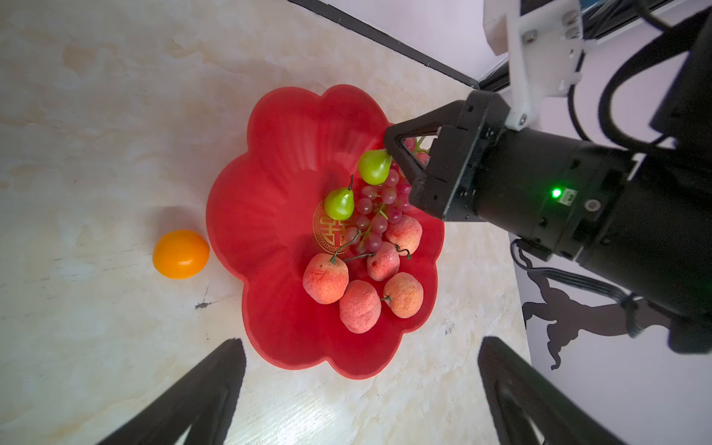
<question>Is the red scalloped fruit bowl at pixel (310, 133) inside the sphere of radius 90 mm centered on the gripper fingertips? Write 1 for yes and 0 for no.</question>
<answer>0</answer>
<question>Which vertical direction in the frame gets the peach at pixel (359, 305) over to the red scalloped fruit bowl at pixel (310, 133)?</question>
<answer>up</answer>
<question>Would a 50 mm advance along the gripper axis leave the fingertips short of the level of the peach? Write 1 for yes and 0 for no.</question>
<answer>1</answer>
